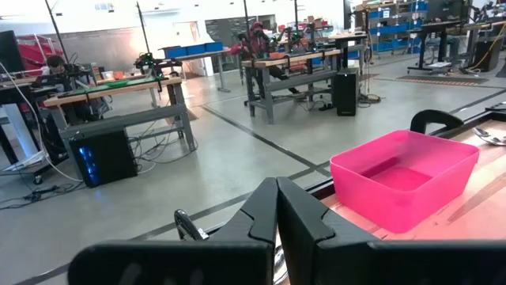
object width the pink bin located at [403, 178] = 0.204 metres
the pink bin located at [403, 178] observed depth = 0.428 metres
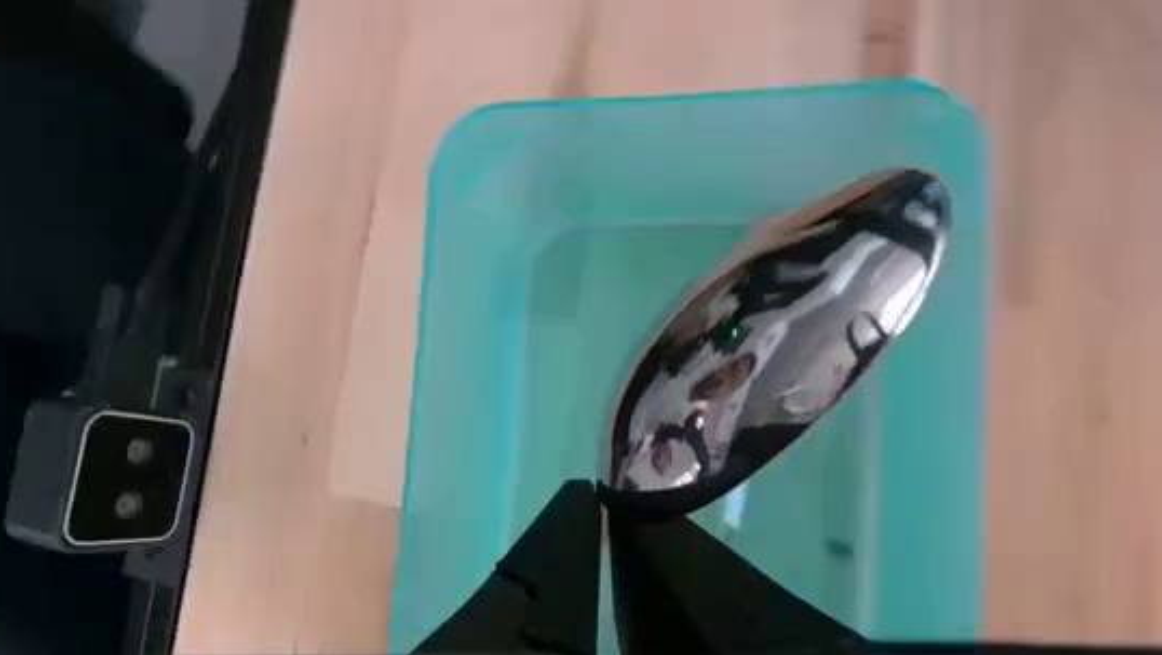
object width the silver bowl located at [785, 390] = 0.023 metres
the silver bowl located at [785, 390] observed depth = 0.088 metres
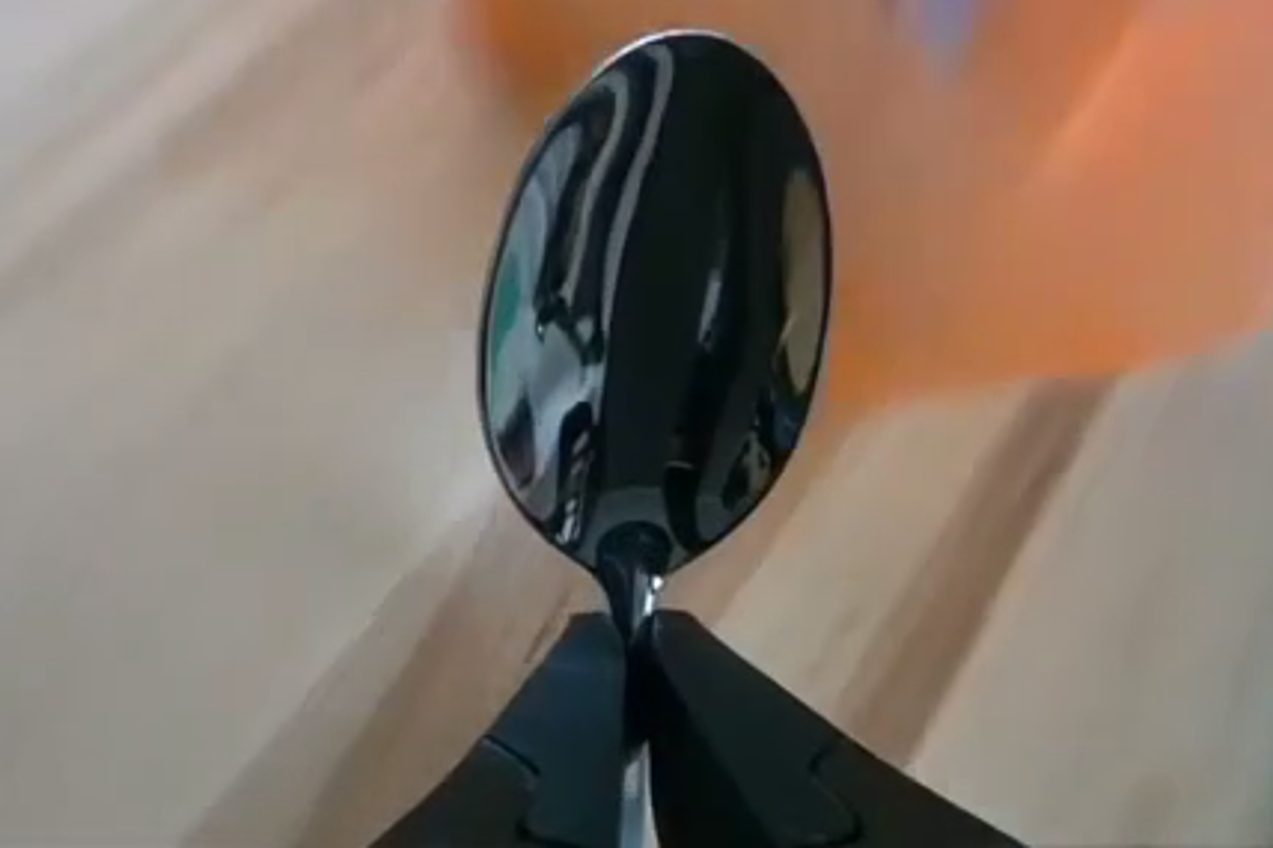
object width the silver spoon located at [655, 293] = 0.039 metres
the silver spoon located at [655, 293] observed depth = 0.106 metres
